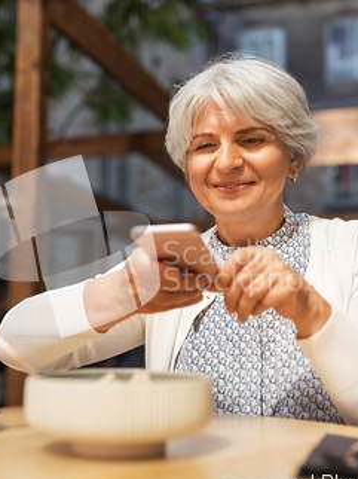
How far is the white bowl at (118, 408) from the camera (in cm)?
51.9
